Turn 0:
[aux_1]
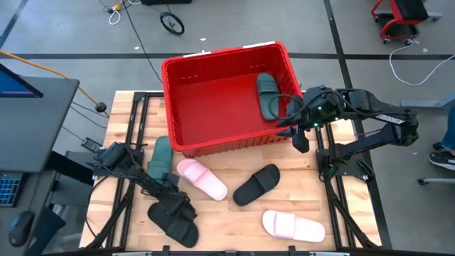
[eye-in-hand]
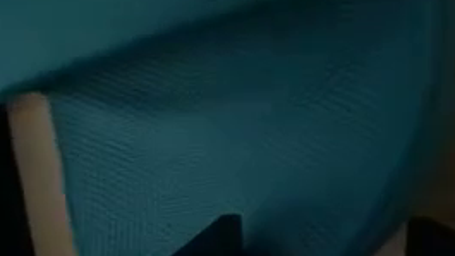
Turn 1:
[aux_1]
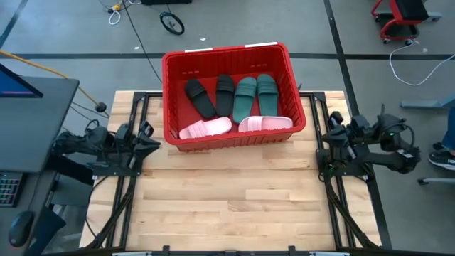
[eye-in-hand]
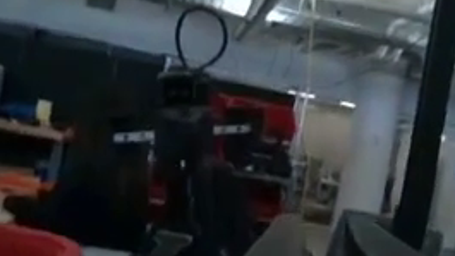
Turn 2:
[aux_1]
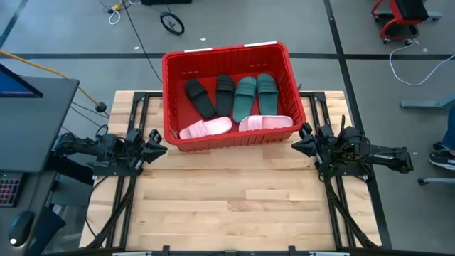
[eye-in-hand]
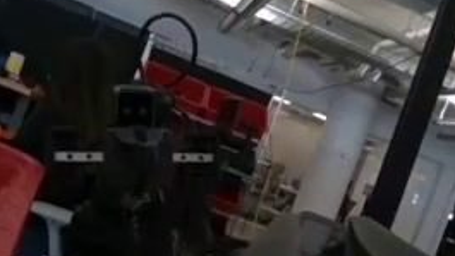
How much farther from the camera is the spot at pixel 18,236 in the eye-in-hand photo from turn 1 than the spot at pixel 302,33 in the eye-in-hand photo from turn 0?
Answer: 50.2 cm
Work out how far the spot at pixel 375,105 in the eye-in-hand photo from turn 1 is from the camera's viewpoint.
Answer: Around 542.4 cm
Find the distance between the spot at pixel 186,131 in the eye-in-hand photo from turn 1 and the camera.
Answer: Around 65.5 cm
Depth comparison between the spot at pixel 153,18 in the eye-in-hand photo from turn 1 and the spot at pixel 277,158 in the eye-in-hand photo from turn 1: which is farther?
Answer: The spot at pixel 153,18 in the eye-in-hand photo from turn 1
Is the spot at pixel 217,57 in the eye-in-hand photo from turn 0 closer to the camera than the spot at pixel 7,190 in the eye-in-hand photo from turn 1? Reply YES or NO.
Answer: YES
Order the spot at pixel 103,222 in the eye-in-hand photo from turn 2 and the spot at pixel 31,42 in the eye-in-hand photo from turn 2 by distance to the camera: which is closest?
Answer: The spot at pixel 103,222 in the eye-in-hand photo from turn 2
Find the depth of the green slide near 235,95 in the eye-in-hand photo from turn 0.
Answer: Around 12.3 cm
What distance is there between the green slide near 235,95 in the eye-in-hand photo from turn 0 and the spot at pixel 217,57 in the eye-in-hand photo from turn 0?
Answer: Around 0.9 cm
